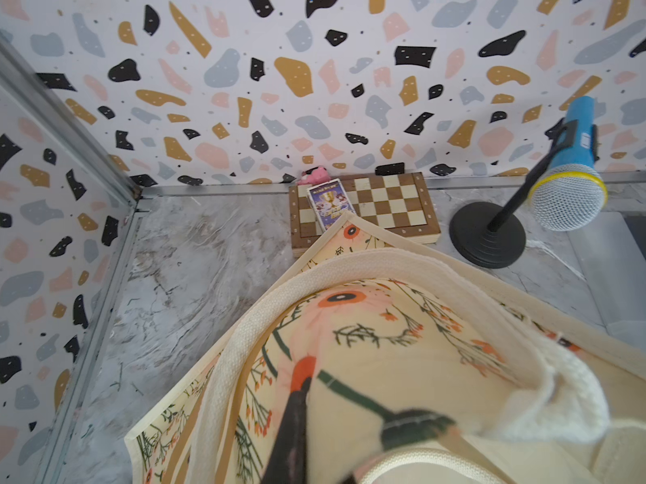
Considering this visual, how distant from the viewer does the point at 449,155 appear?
0.509 metres

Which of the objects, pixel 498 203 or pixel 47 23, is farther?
pixel 498 203

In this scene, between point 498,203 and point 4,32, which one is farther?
point 498,203

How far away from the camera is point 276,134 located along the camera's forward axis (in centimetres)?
46.0

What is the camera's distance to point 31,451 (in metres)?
0.353

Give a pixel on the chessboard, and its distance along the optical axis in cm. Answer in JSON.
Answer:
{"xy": [386, 205], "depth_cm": 46.2}

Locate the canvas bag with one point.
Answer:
(391, 335)

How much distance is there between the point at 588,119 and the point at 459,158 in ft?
0.717

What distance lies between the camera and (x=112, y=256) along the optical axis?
0.499 m

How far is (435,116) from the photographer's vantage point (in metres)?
0.443

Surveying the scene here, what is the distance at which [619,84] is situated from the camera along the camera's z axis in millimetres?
409

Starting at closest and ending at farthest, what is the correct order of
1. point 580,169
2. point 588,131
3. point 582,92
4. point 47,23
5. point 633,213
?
point 580,169 → point 588,131 → point 47,23 → point 582,92 → point 633,213

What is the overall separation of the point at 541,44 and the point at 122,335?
69.0 centimetres

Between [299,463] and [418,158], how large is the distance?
522 millimetres

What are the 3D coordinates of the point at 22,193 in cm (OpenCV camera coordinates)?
(-41.7, -6.3, 36.2)

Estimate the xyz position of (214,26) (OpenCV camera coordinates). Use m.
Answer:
(-0.132, -0.244, 0.334)

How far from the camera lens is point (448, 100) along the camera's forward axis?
0.422 m

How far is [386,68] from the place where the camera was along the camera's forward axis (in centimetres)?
38.1
